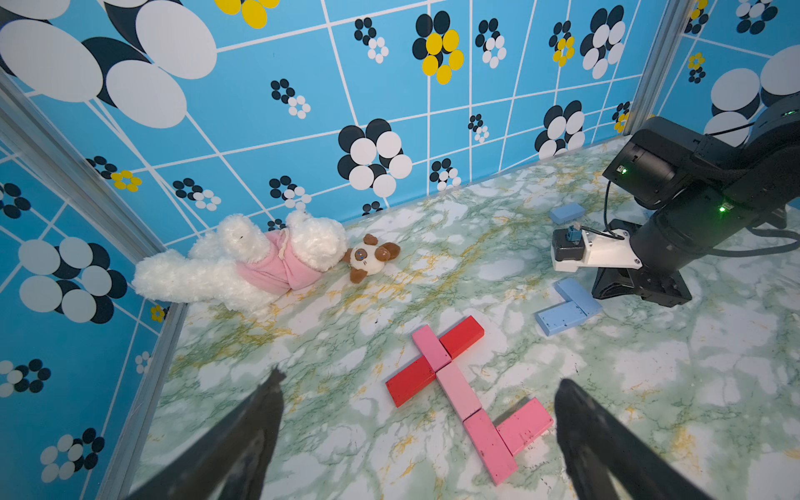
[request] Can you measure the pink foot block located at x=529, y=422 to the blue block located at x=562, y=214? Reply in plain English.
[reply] Measured point to point, the pink foot block located at x=529, y=422 and the blue block located at x=562, y=214 are 0.376 m apart.
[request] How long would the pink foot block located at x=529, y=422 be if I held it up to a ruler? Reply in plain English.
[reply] At full length, the pink foot block located at x=529, y=422 measures close to 0.060 m.
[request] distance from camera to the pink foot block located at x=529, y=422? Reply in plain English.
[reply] From where the picture was taken, the pink foot block located at x=529, y=422 is about 0.321 m away.
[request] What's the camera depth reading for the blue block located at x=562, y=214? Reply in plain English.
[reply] The blue block located at x=562, y=214 appears at a camera distance of 0.559 m.
